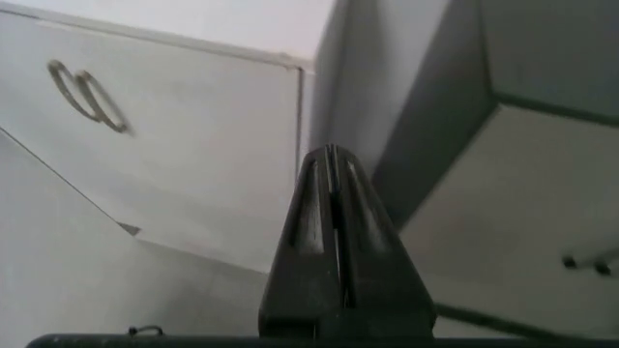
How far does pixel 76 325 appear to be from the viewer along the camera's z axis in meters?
0.82

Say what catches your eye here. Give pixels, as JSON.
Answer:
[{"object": "handles", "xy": [86, 92]}]

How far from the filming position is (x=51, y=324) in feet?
2.67
